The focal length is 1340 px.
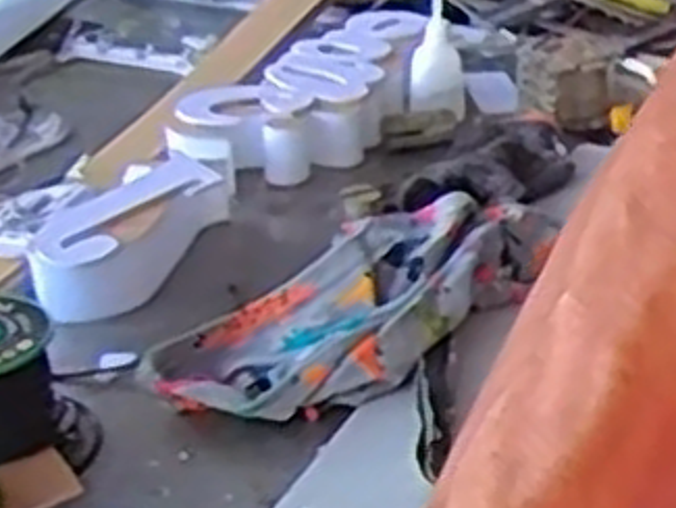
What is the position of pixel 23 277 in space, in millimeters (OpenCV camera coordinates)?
(-171, 13, 784)

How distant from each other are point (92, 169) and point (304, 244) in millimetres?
145

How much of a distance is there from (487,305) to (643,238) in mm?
438

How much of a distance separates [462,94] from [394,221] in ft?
0.893

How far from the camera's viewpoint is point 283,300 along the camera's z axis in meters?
0.725

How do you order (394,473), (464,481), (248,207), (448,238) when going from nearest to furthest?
(464,481)
(394,473)
(448,238)
(248,207)

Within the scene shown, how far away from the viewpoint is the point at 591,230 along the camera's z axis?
1.043 feet

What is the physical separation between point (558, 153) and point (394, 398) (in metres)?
0.314

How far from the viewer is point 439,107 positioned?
1.026m

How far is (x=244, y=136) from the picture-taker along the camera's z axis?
0.917 m

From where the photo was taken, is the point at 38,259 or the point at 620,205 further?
the point at 38,259

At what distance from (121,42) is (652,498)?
0.950 metres

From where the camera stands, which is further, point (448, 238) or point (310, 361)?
point (448, 238)

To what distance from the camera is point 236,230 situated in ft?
2.946

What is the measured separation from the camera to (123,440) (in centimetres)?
68.1

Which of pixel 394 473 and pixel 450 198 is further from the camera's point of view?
pixel 450 198

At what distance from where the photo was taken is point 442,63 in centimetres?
101.5

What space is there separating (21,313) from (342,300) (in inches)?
6.20

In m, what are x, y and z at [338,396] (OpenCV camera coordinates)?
(0.001, 0.071, 0.678)

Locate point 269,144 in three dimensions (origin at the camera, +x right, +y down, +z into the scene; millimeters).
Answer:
(-45, -74, 928)

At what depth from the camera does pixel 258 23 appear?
3.718 feet

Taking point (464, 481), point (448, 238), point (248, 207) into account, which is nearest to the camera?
point (464, 481)

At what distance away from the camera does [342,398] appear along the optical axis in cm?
67.8
